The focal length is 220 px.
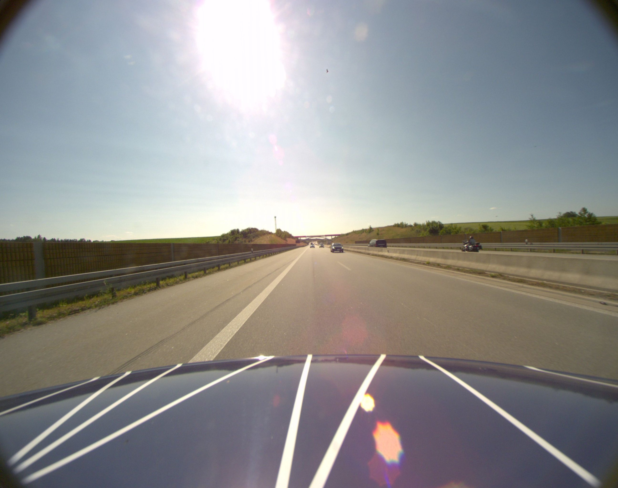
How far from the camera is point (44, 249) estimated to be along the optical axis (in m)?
6.48

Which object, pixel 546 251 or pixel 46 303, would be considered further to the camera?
pixel 546 251

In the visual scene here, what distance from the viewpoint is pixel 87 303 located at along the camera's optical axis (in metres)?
7.16

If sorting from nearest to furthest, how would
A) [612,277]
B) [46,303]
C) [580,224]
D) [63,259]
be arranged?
[46,303] < [612,277] < [63,259] < [580,224]

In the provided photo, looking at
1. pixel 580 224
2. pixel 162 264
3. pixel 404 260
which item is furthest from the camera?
pixel 580 224

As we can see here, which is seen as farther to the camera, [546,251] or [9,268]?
[546,251]

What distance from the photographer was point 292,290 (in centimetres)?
782

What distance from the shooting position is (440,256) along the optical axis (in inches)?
505

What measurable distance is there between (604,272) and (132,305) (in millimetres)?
13141

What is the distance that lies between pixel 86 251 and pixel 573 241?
32.8 meters

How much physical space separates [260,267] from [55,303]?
11.3 metres

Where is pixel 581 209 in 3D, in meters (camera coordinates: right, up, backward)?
(27.78, 3.79, -22.24)

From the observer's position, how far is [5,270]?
564cm

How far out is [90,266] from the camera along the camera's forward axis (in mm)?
7768

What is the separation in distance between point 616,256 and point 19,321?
30126mm

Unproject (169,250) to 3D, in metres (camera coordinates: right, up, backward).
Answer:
(-7.82, -0.20, -12.07)

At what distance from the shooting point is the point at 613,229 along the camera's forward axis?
16.4 meters

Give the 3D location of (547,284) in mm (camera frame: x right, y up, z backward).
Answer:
(7511, -1213, -6882)

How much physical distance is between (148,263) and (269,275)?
5.81 m

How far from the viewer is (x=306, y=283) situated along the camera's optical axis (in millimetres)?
9265

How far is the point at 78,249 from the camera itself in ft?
24.3

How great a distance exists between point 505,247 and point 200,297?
21803mm
